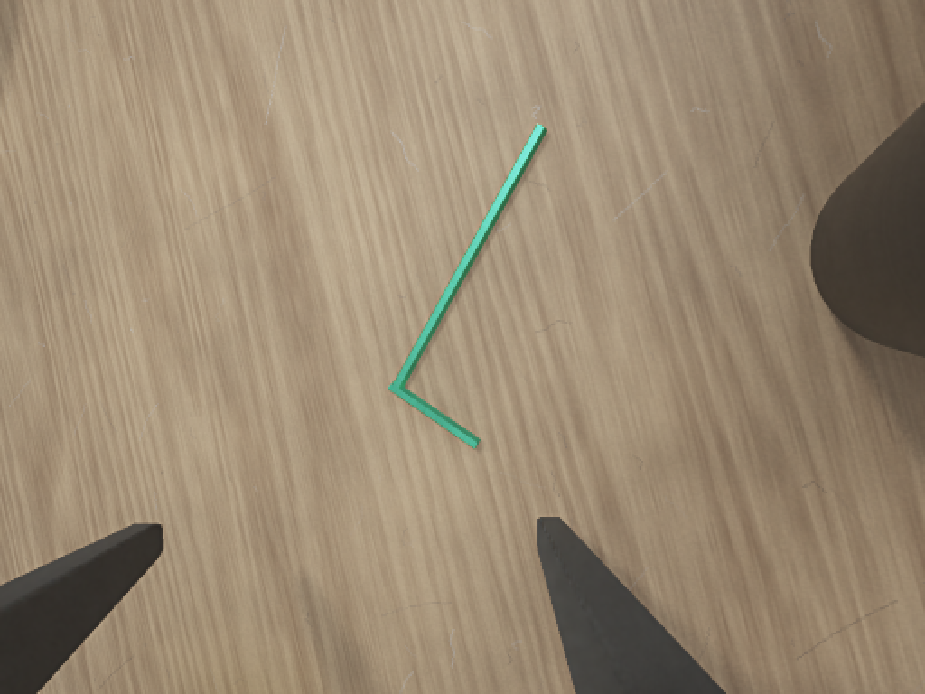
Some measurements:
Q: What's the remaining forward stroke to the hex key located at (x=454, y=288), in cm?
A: 2.4
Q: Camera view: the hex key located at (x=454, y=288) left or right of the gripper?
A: right
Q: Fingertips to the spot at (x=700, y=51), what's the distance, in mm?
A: 142
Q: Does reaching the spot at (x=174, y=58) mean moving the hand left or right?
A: left
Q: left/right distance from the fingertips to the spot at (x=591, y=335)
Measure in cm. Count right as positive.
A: 6.0
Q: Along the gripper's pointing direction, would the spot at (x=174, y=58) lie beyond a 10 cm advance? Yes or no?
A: no
